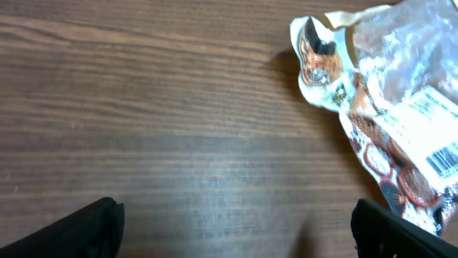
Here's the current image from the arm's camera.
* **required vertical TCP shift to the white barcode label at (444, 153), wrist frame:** up 0.5cm
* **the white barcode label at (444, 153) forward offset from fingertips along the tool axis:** 3.7cm
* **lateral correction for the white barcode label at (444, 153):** right 11.8cm
